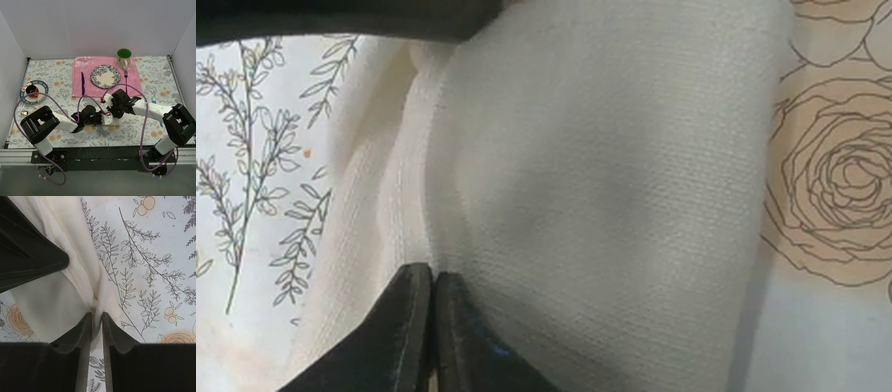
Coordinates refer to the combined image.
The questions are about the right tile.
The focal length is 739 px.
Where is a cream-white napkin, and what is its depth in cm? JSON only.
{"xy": [607, 154], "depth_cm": 13.2}
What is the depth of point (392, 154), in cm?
15.5
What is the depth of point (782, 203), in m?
0.133
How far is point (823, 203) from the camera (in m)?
0.130
